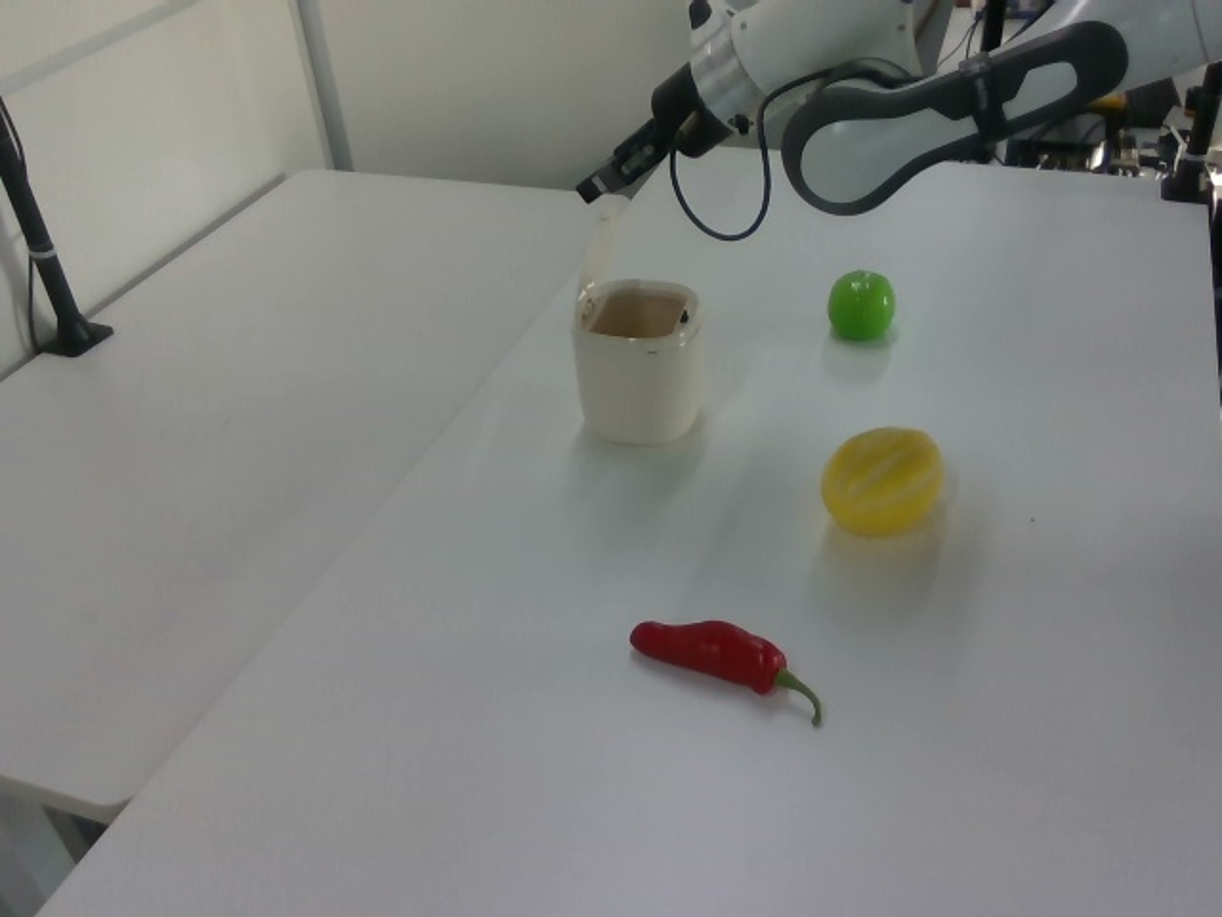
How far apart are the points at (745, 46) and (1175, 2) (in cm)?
32.5
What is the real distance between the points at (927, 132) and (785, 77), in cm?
15.0
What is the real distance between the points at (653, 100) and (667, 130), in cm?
3.2
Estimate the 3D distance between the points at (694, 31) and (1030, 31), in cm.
30.0
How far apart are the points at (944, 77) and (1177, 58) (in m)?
0.164
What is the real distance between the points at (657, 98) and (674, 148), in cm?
4.6
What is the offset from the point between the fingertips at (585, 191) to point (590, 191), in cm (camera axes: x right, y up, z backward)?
0.6, -0.4, 1.7
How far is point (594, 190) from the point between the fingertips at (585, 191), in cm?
2.5
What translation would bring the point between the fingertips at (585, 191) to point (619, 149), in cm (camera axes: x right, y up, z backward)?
3.4, 2.6, 6.1
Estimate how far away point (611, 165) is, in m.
1.063
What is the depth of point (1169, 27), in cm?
83.1
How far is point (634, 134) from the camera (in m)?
1.082
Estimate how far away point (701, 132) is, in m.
1.039
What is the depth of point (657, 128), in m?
1.050
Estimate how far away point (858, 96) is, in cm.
90.6
